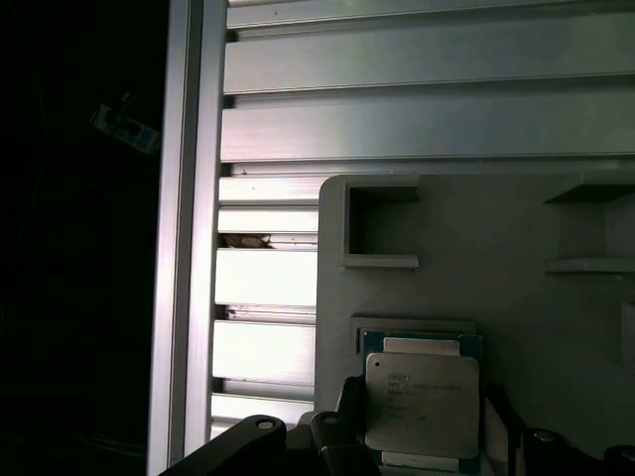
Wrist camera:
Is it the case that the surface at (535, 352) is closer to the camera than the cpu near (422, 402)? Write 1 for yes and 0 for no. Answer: 0
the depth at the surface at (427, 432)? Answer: ~131 millimeters.
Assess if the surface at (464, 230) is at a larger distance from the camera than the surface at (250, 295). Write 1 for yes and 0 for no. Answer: 0
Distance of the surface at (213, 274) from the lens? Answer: ~219 millimeters.
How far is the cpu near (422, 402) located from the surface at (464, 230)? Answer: ~88 millimeters.
